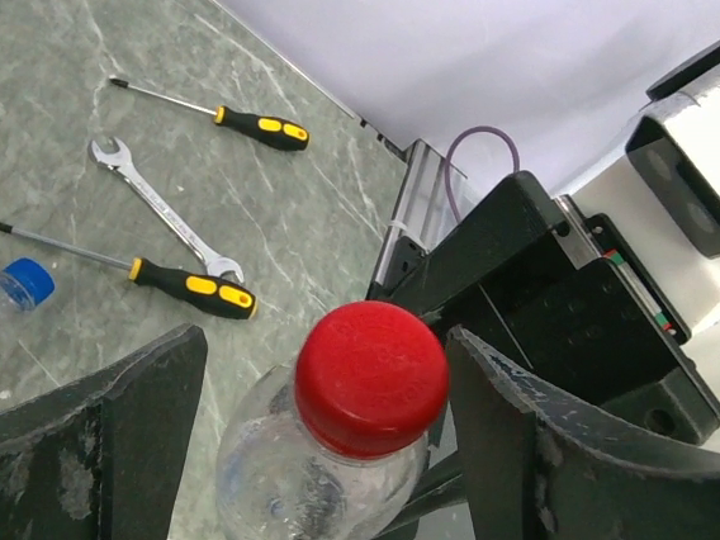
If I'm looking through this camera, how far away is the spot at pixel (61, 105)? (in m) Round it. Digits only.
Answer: 0.45
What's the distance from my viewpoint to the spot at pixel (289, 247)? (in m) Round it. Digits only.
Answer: 0.54
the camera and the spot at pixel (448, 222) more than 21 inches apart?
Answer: yes
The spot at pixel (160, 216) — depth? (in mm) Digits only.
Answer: 461
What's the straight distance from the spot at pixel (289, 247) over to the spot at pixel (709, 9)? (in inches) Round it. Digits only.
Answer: 20
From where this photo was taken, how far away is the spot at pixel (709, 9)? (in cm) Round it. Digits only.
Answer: 57
